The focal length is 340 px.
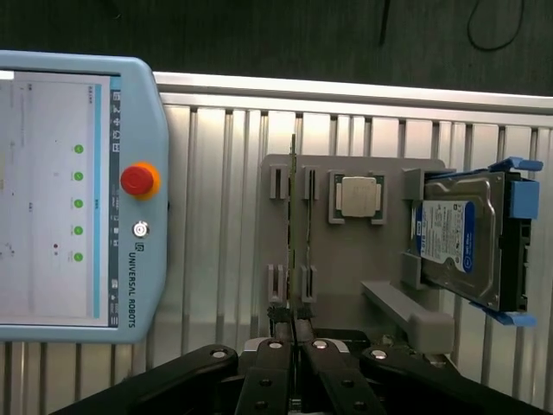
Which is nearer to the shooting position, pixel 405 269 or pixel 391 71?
pixel 405 269

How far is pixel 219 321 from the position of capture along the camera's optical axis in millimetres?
391

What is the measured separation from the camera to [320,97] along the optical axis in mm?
391

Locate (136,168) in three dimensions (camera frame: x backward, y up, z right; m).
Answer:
(-0.325, 0.041, -0.134)

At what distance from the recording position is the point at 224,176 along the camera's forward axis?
1.283ft

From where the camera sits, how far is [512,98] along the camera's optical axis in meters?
0.396

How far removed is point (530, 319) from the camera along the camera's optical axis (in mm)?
232

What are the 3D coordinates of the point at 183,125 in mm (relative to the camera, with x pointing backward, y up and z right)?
(-382, 96, -104)

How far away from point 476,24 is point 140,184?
1.480 metres

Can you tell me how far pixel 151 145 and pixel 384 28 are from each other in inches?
47.53

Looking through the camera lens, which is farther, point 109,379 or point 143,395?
point 109,379

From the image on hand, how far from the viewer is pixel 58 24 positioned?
120.8cm

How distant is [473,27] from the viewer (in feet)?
4.208

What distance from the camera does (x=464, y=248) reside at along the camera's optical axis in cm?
28.2

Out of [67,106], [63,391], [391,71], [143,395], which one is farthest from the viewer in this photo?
[391,71]

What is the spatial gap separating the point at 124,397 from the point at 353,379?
0.055 m

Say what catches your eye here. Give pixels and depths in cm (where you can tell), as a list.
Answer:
- ram (292, 216)
- square silver processor chip (359, 197): 37.1 cm
- light-blue teach pendant (69, 199): 34.8 cm
- holder (346, 277): 38.7 cm
- blue-labelled hard drive (462, 242): 28.3 cm

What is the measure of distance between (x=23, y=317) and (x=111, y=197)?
16.0cm
